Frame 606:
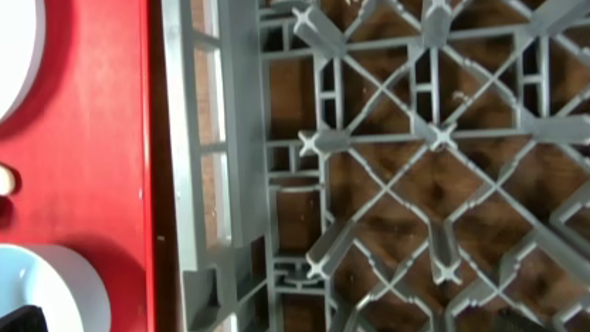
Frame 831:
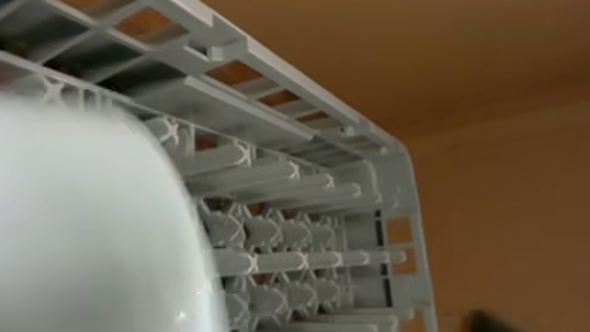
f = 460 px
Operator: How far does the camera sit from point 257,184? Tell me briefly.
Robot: About 35.3 centimetres from the camera.
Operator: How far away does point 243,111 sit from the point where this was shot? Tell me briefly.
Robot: It's 30.5 centimetres away.
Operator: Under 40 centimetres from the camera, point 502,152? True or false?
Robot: false
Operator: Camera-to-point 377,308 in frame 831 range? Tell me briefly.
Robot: 48.6 centimetres, roughly.
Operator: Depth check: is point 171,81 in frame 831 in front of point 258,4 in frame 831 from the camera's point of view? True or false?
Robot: true
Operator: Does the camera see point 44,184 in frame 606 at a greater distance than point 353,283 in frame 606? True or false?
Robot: true
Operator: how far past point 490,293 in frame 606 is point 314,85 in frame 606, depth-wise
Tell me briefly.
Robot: Point 314,85 in frame 606 is farther by 3.9 centimetres.
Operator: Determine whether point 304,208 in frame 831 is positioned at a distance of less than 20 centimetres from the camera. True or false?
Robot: false
